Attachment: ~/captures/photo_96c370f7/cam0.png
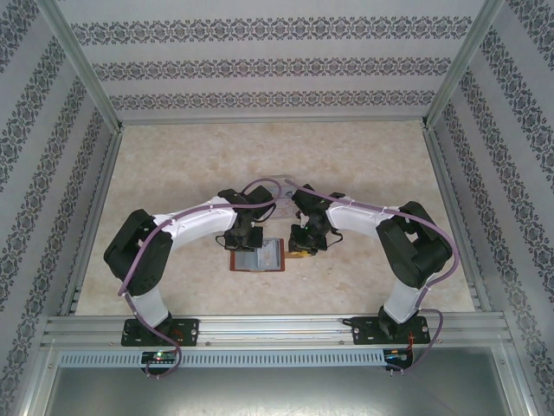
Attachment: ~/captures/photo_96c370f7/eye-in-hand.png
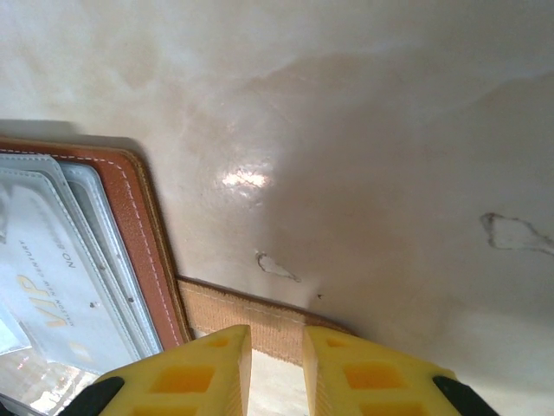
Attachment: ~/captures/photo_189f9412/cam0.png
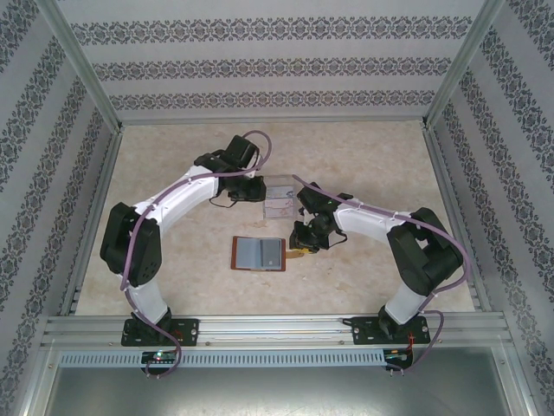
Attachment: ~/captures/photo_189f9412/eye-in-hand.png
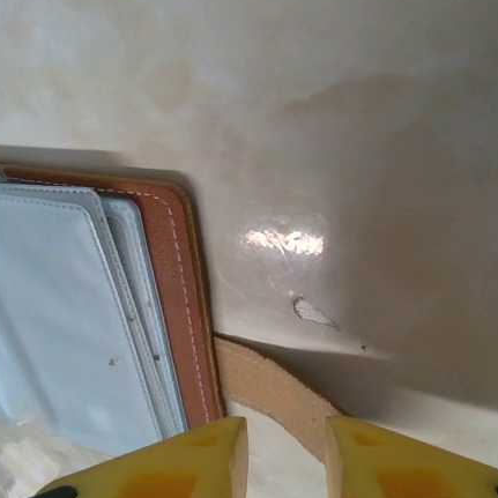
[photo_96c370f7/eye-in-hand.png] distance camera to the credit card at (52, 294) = 115 mm.
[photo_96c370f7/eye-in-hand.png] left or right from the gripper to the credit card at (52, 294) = Left.
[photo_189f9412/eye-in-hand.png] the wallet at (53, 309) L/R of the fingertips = Left.
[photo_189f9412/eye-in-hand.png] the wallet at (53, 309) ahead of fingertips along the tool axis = 38 mm.
